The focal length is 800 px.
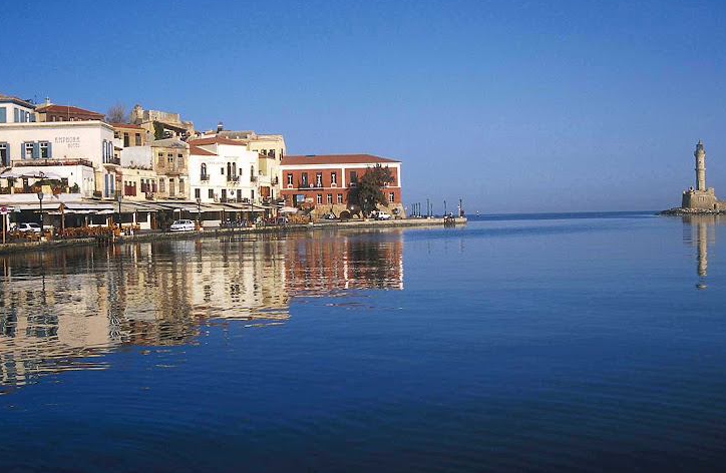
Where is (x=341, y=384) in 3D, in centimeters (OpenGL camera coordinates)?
(-26, -178, -960)

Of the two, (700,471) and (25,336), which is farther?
(25,336)

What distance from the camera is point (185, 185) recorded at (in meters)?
74.7

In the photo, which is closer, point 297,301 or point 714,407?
point 714,407

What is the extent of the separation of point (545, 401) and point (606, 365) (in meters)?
2.23

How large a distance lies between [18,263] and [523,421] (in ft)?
96.4

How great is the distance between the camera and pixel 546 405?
335 inches

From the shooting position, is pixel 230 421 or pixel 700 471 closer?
pixel 700 471

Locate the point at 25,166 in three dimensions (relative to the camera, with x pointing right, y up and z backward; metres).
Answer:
(-23.85, 4.92, -56.16)

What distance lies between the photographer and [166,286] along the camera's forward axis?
21.6 metres

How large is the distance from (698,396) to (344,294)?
1150cm

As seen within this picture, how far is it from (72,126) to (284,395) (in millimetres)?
54327

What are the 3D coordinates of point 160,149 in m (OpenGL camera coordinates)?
(-18.04, 7.74, -70.93)

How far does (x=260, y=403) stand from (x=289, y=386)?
2.64 ft

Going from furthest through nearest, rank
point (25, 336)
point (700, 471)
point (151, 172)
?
1. point (151, 172)
2. point (25, 336)
3. point (700, 471)

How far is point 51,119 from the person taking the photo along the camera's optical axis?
64908 millimetres

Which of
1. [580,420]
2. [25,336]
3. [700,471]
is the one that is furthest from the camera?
[25,336]

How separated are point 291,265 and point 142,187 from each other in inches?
1600

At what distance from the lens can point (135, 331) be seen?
1360 centimetres

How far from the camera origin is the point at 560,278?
2361 cm

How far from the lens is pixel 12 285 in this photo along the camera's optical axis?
74.8 feet

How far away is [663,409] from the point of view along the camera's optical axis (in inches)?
327

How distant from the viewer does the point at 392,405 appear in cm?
860
